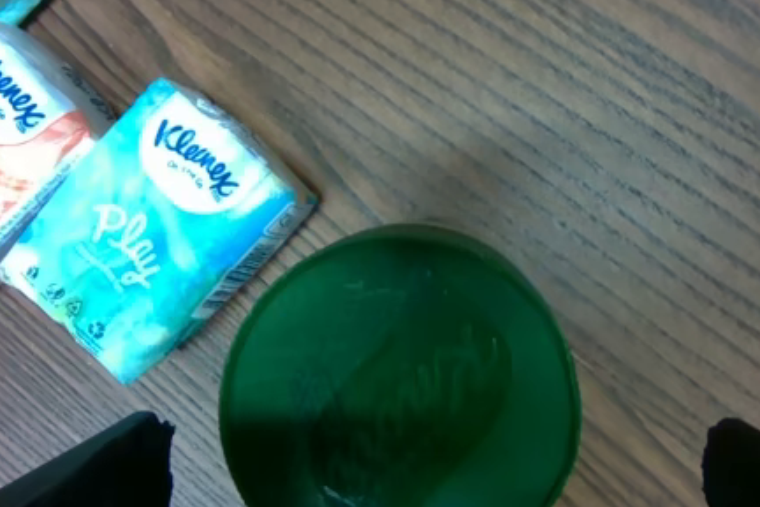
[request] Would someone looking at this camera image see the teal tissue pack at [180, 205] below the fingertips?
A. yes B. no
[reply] B. no
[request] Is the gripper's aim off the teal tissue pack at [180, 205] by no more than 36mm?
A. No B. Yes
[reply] A. No
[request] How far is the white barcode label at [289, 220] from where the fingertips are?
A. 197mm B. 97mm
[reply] B. 97mm
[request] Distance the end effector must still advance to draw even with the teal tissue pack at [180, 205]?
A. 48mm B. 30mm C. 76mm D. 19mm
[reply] C. 76mm
